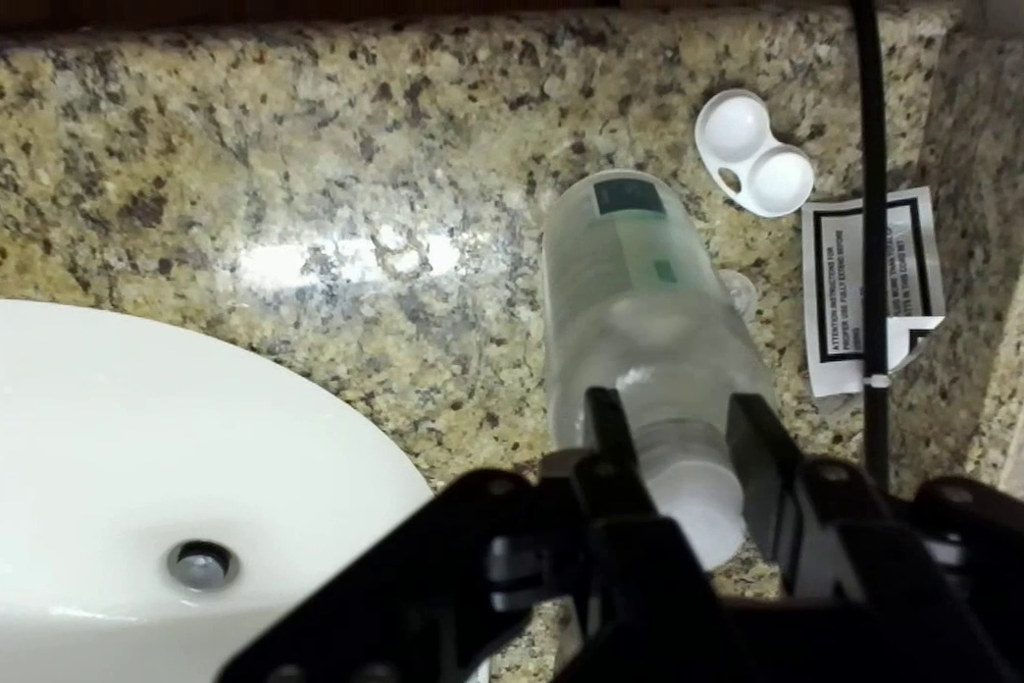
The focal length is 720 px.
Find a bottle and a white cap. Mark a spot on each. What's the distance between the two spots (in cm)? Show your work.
Bottle: at (646, 337), depth ≈ 19.1 cm
White cap: at (682, 447), depth ≈ 16.1 cm
Gap across the image ≈ 2.6 cm
Depth gap = 19.1 - 16.1 = 3.0 cm
Distance = √(gap across the image² + depth gap²) = √(2.6² + 3.0²) = 4.0 cm
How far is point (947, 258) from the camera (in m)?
0.30
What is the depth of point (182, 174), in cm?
29.5
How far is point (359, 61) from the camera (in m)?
0.28
